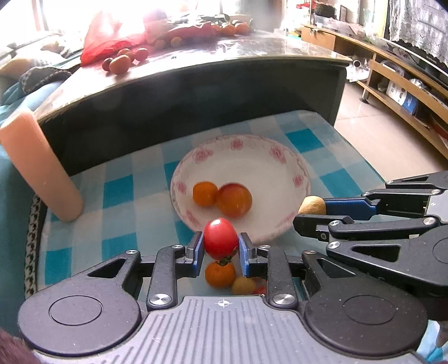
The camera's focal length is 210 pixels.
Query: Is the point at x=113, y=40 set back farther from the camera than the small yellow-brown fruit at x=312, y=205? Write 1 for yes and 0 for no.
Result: 1
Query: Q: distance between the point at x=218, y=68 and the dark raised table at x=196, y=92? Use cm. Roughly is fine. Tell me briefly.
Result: roughly 5 cm
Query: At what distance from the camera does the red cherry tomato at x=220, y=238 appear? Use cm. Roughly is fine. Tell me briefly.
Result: About 14 cm from the camera.
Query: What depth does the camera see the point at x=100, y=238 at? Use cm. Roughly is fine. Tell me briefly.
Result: Depth: 26 cm.
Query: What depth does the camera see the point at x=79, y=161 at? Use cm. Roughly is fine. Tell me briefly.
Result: Estimated at 32 cm.
